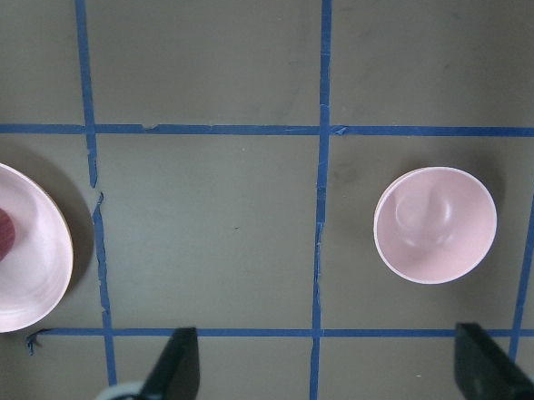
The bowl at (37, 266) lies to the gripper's left.
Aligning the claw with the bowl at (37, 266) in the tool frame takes 29.5 centimetres left and 6.4 centimetres down.
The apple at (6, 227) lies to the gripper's left.
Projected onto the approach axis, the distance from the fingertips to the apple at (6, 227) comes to 26.8 centimetres.
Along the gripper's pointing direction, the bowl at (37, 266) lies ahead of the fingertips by 29.3 centimetres.
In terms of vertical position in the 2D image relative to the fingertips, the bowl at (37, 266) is further up.
